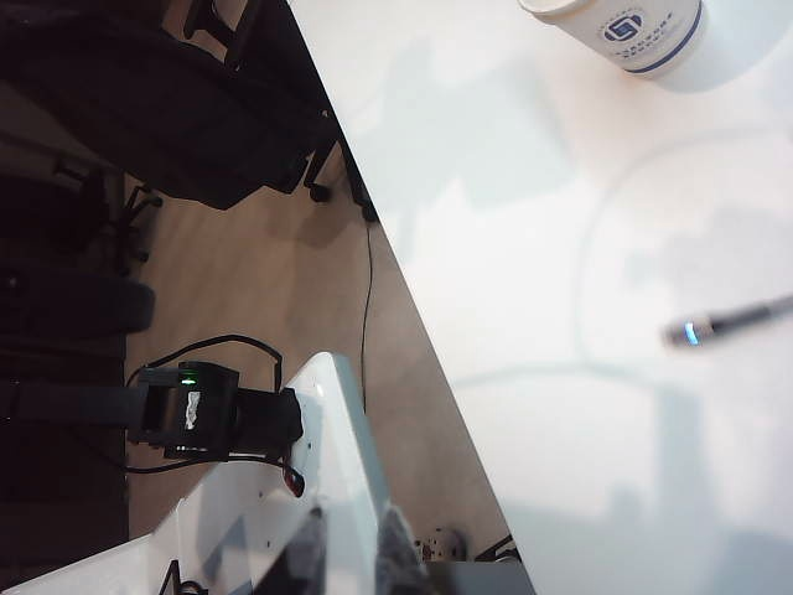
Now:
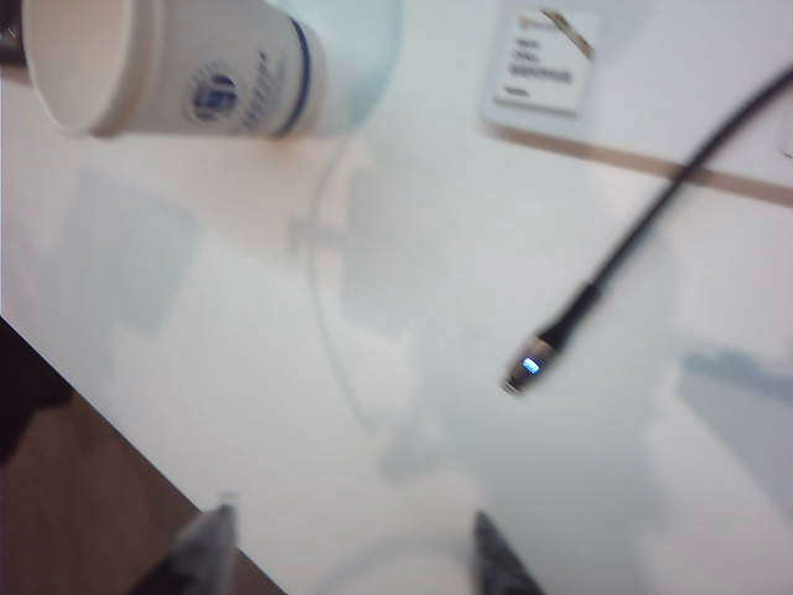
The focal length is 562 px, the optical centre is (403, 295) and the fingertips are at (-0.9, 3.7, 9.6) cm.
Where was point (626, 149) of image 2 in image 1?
out of view
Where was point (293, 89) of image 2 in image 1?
[670, 45]
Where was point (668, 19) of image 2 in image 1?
out of view
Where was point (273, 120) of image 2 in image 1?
[642, 59]
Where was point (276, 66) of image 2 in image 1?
[672, 25]
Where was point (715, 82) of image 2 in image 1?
out of view
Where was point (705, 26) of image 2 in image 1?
out of view
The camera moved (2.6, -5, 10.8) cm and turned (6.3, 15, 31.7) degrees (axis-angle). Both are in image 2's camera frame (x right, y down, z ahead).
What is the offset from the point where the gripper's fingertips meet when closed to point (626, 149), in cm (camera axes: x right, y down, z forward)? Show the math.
Same point in image 1: out of view, so can't triangulate
Depth ≈ 17.4 cm
Right of the camera = (x - centre x) × depth / focal length = (626 - 403) × 17.4 / 562 = 6.9 cm
Down from the camera = (y - centre y) × depth / focal length = (149 - 295) × 17.4 / 562 = -4.5 cm
From the fingertips = (right, down, depth) - fingertips = (6.9, -4.5, 17.4) - (-0.9, 3.7, 9.6) = (7.8, -8.2, 7.8) cm
Would the fingertips close on that exact spot? no
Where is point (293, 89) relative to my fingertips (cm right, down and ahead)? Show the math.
Same point in image 1: (670, 45)
Lens distortion: small
Without the rotation = (670, 45) rotated by (-6.3, -15, -31.7) degrees = (371, 70)
Parallax in x = 371 - 293 = 78 px
Pixels from centre = 371 - 403 = -32 px
Depth = (focal length × move right - pixels from centre × move ahead) / parallax = (562 × 2.6 - (-32) × 10.8) / 78 = (1461.2 - (-345.6)) / 78 = 1806.8 / 78 = 23.2 cm
Right of the camera = (x - centre x) × depth / focal length = (293 - 403) × 23.2 / 562 = -4.5 cm
Down from the camera = (y - centre y) × depth / focal length = (89 - 295) × 23.2 / 562 = -8.5 cm
From the fingertips = (right, down, depth) - fingertips = (-4.5, -8.5, 23.2) - (-0.9, 3.7, 9.6) = (-3.6, -12.2, 13.6) cm
Would the fingertips close on that exact spot? no
